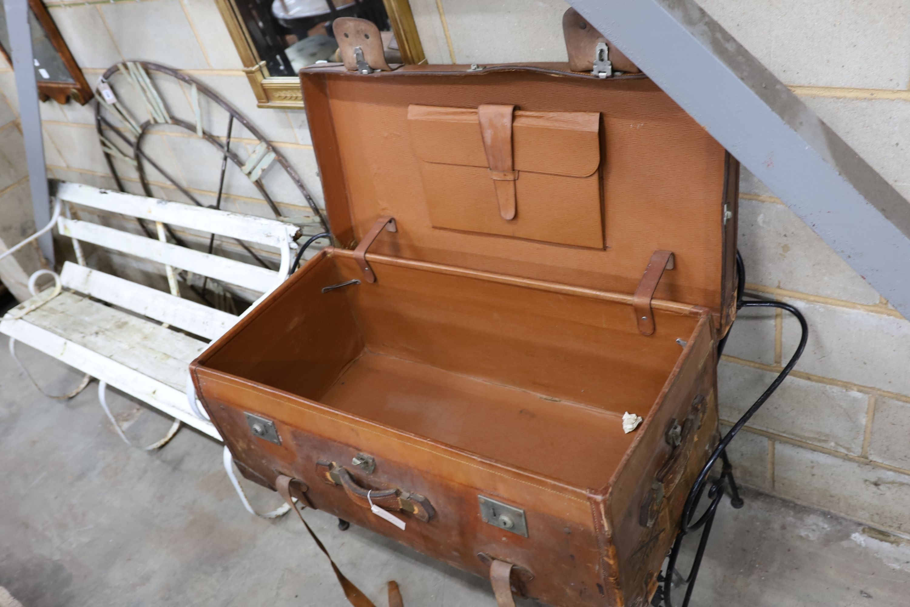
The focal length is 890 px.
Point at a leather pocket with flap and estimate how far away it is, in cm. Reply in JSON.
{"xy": [511, 171], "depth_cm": 168.0}
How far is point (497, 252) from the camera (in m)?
1.84
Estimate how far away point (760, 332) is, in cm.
179.5
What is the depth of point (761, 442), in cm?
196.1
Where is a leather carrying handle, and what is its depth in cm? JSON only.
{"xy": [673, 461], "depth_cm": 153.4}
